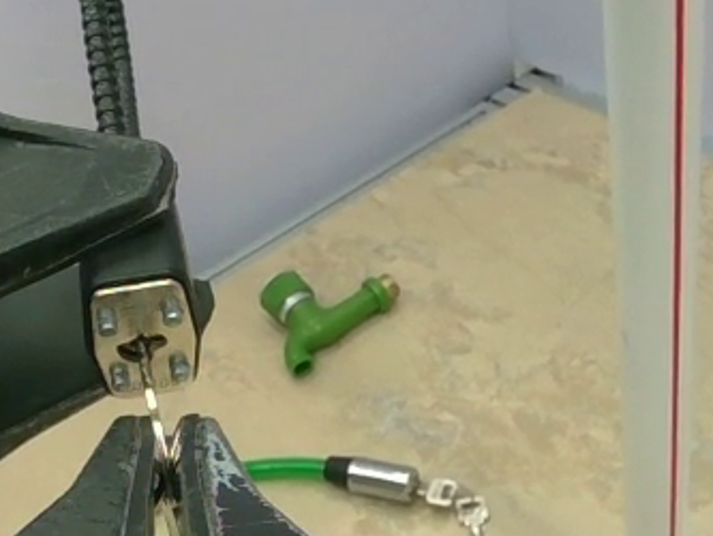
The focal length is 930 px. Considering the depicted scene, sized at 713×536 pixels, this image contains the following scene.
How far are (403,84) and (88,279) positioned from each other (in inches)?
31.26

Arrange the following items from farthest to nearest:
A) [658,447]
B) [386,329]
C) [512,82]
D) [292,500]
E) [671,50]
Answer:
1. [512,82]
2. [386,329]
3. [292,500]
4. [658,447]
5. [671,50]

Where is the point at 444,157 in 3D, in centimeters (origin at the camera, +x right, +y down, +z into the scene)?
(7.4, -9.9, 86.4)

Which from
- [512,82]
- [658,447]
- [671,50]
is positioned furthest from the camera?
[512,82]

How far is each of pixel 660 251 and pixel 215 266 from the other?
0.59 metres

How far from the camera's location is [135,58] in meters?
0.73

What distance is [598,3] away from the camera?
0.85m

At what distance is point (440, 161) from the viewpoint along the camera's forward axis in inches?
33.88

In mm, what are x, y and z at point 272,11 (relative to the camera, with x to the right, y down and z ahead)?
(-73, -217, 791)

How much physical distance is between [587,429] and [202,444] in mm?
519

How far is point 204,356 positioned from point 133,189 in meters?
0.59

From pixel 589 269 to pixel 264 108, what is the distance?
307mm

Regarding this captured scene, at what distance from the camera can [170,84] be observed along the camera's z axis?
762 millimetres

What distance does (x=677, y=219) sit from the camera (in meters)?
0.30

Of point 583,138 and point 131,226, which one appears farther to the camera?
point 583,138

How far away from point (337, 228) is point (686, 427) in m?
0.47

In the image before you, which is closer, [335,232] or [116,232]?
[116,232]

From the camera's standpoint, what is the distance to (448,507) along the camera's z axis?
0.58m

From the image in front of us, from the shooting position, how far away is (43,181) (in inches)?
5.74

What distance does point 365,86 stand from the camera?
886 mm

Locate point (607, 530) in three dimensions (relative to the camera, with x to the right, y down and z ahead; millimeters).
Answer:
(137, 148, 555)

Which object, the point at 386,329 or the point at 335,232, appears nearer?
the point at 386,329

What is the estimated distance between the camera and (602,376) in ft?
2.10
